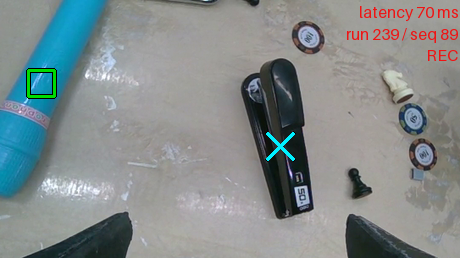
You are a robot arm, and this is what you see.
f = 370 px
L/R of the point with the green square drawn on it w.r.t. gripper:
left
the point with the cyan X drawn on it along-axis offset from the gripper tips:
5.9 inches
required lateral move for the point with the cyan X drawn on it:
right
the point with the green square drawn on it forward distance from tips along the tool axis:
6.4 inches
